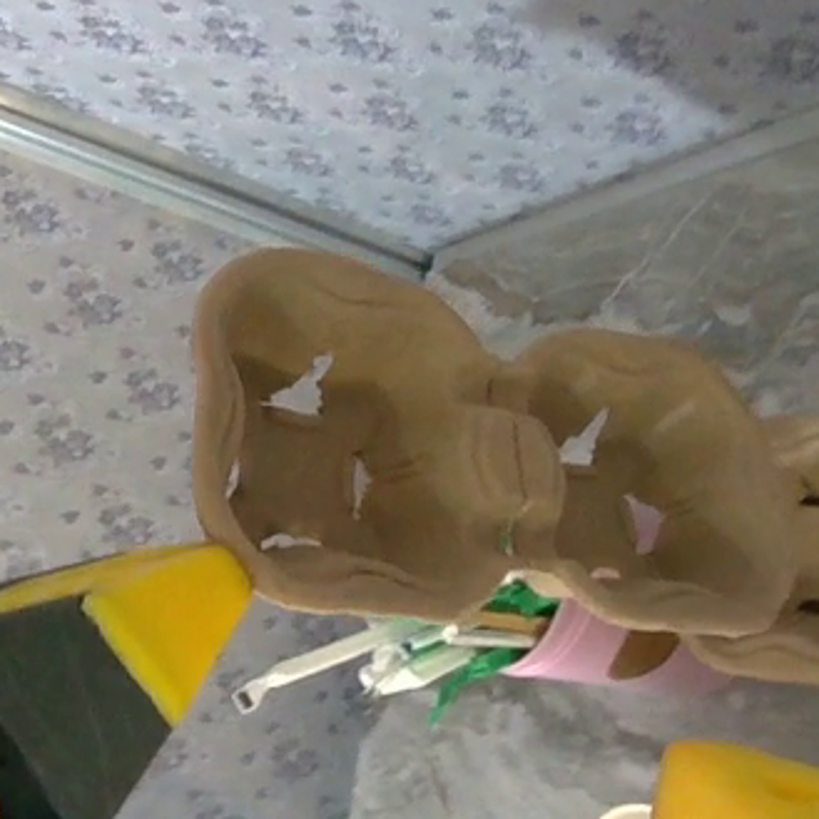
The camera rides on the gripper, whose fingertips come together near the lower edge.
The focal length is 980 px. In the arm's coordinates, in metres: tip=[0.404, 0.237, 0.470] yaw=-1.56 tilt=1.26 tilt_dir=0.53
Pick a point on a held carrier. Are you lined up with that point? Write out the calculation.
Held carrier: pixel (387, 451)
Where the gripper would land if lowered straight down: right of the image
Gap right in the image: about -0.110 m
Gap up in the image: about 0.117 m
Image right, in the arm's axes = (cos(yaw), sin(yaw)) = (cos(-1.56), sin(-1.56)) = (0.011, -1.000)
Image up, in the arm's axes = (-sin(yaw), cos(yaw)) = (1.000, 0.011)
Move = gap right * image right + gap up * image up = -0.110 * (0.011, -1.000) + 0.117 * (1.000, 0.011) = (0.116, 0.111) m
Goal = tip + move = (0.404, 0.237) + (0.116, 0.111) = (0.520, 0.348) m
Length of the move = sqrt(0.116^2 + 0.111^2) = 0.161 m
Lined up (within 0.02 m)? 0.161 >= 0.02, so no
